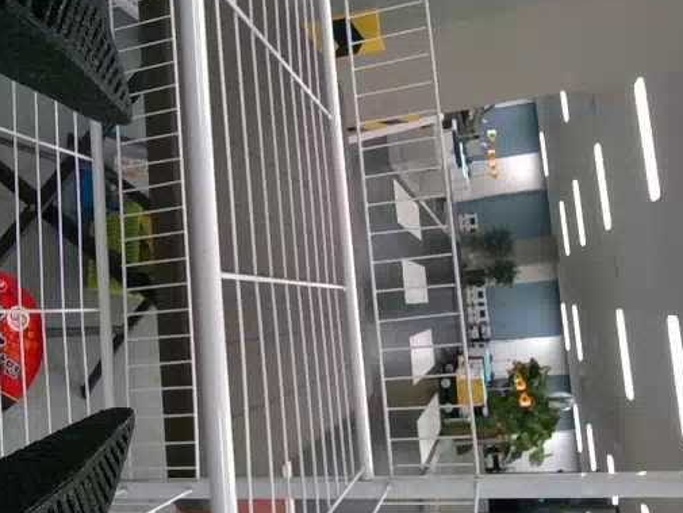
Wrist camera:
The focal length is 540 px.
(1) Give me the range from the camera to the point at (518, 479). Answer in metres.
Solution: 0.45 metres
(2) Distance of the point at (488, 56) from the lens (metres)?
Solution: 1.79 metres
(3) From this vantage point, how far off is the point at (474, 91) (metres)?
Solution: 2.07 metres
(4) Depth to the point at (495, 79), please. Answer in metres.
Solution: 1.97 metres
